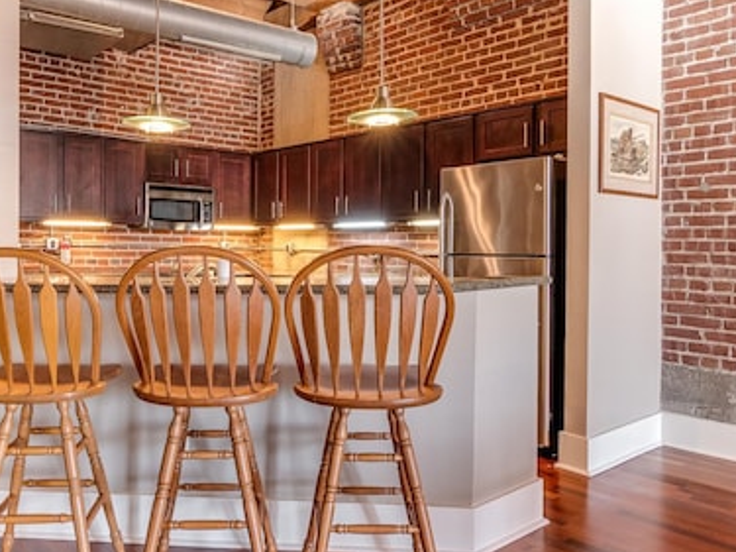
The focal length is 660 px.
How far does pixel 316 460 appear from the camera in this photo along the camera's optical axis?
2559 millimetres

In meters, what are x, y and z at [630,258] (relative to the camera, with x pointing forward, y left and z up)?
(3.84, -1.42, 0.11)

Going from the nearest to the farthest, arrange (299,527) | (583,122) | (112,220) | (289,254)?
(299,527)
(583,122)
(112,220)
(289,254)

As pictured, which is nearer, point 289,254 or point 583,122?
point 583,122

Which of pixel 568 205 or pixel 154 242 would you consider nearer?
pixel 568 205

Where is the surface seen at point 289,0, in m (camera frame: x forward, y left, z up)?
(5.58, 0.69, 2.41)

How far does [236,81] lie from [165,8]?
210cm

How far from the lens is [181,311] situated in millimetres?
1892

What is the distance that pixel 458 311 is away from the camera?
254 centimetres

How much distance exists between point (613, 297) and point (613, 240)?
0.30 metres

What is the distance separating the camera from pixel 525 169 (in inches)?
147

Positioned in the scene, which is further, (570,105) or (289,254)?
(289,254)

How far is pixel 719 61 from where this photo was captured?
3833 mm

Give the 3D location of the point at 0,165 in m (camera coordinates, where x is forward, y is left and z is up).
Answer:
(2.64, 1.59, 0.47)

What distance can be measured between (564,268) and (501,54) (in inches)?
71.4

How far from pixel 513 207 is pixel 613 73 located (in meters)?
0.87

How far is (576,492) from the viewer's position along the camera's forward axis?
327cm

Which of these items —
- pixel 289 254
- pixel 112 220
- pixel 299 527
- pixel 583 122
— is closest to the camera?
pixel 299 527

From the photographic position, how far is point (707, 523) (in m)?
2.98

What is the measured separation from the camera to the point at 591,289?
11.7 ft

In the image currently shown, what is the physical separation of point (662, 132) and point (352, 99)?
2.57 metres

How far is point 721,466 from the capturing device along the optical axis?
3751mm

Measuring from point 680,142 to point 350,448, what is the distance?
8.95 feet
